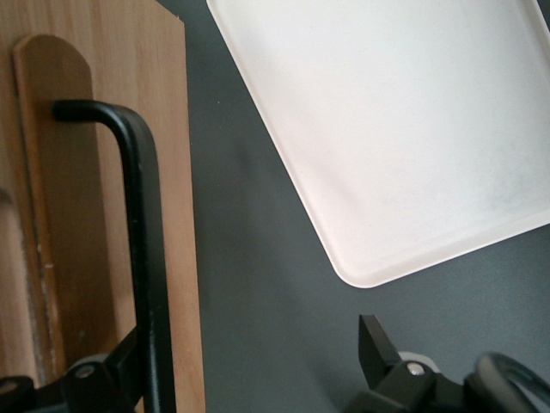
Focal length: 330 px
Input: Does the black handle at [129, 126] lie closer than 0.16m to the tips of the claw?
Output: Yes.
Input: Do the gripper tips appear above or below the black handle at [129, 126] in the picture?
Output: Below.
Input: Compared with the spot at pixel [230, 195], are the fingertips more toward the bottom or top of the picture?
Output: Bottom.
